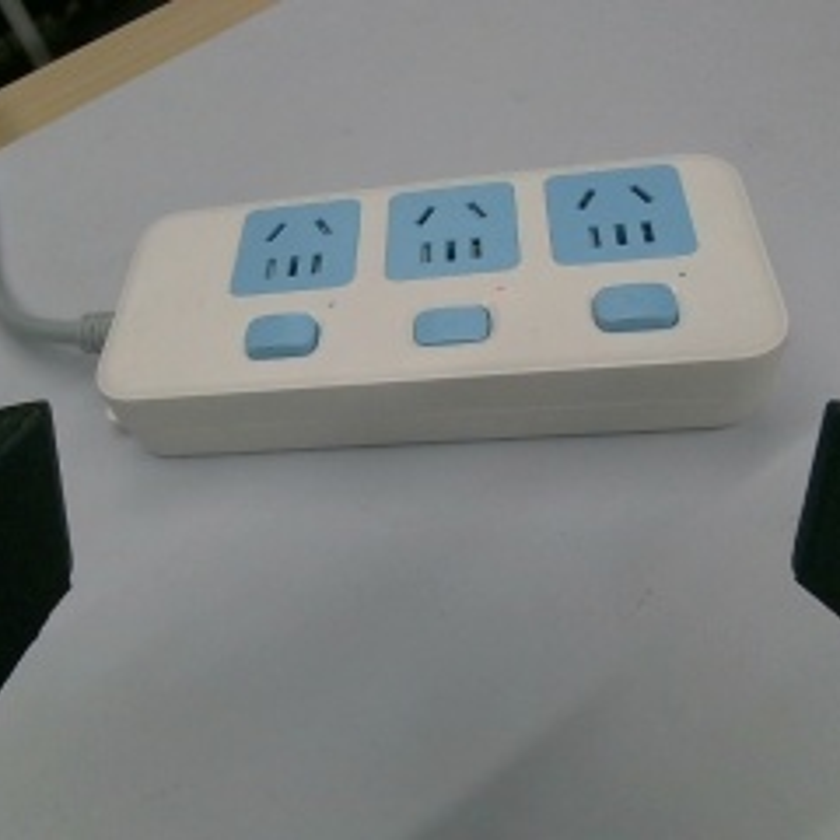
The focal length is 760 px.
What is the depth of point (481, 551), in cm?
17.9
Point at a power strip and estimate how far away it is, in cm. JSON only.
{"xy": [519, 306], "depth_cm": 18.2}
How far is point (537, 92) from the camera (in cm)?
27.7
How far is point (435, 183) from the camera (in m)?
0.213
